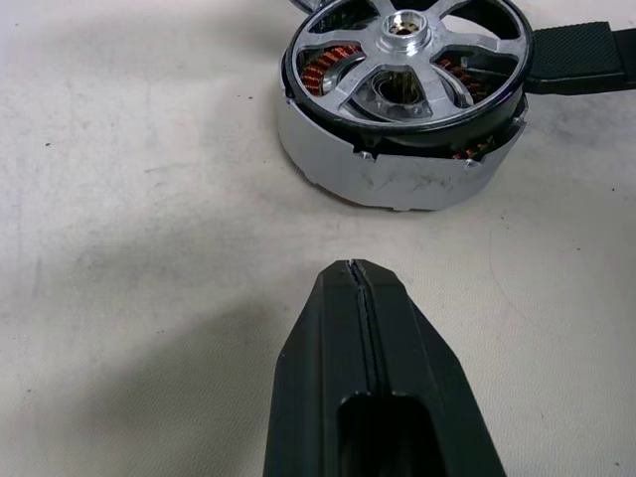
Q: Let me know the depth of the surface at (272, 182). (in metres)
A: about 0.146 m
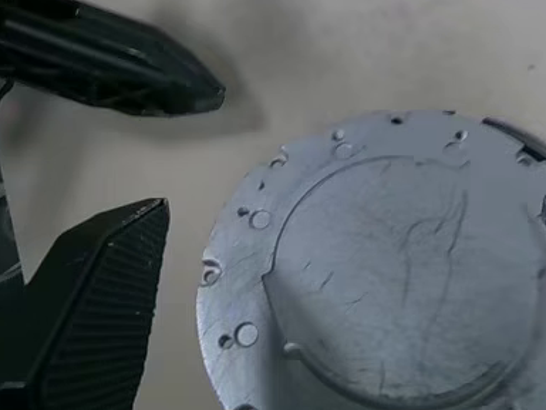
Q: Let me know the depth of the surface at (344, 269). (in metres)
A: about 0.135 m
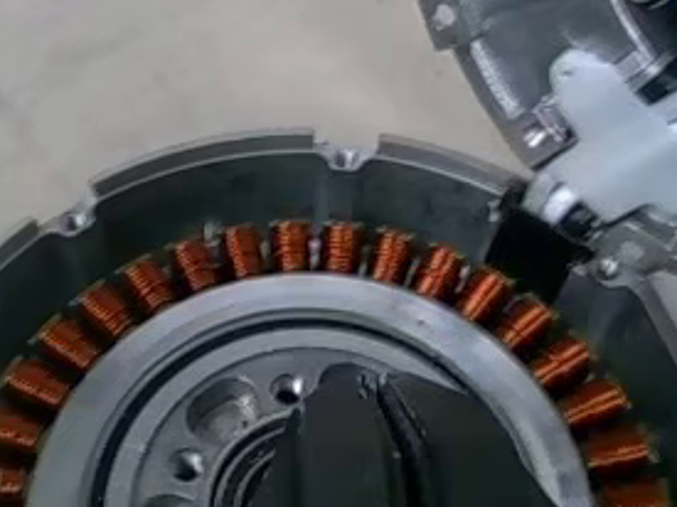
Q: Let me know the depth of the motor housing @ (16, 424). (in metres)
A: about 0.109 m
